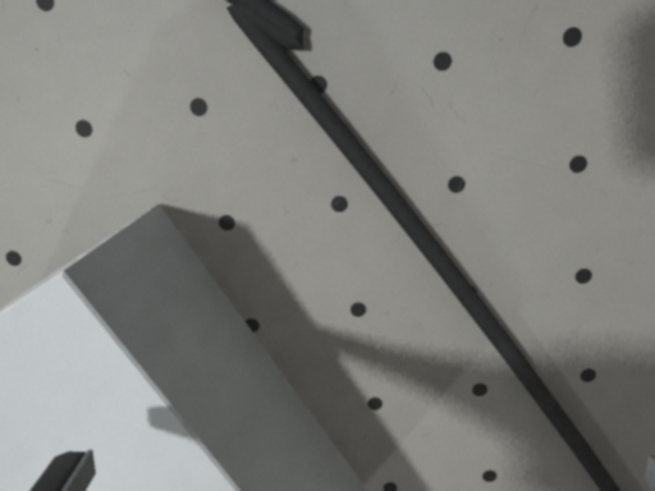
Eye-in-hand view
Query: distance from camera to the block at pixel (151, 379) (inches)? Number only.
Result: 4.6
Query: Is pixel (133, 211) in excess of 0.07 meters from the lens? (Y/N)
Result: Y
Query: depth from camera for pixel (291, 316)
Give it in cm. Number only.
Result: 17.4
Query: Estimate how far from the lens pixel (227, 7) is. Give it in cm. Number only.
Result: 14.3
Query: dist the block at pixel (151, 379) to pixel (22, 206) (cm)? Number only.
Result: 8.4
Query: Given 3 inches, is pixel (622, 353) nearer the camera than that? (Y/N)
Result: N
